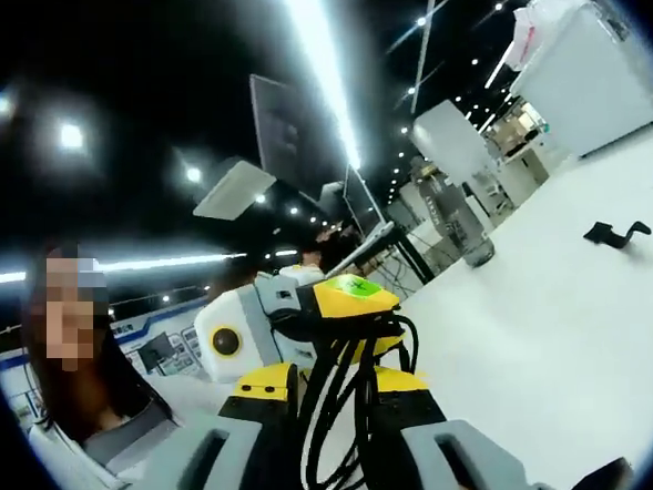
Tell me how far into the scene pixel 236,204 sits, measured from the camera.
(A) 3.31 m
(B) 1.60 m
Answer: (A)
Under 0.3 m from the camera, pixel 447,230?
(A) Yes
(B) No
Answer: (B)
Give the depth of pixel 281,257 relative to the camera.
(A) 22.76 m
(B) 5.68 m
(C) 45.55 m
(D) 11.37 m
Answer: (B)
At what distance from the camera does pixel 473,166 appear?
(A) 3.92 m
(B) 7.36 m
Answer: (A)
